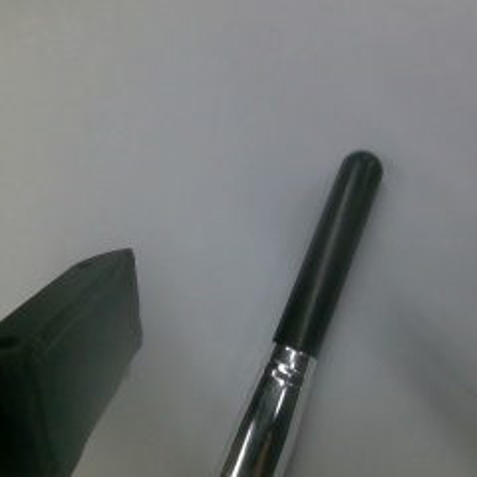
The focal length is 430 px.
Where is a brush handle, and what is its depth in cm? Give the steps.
Position in the image: (332, 257)
Edges: (295, 347), (367, 154)
Size in pixels = √((367 - 295)² + (347 - 154)²) = 206 px
True size ≈ 7.4 cm
Depth = focal length · true size / size in pixels = 430 · 7.4 / 206 = 15.4 cm
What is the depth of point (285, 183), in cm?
17.6
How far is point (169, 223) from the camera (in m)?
0.178
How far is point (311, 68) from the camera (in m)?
0.191
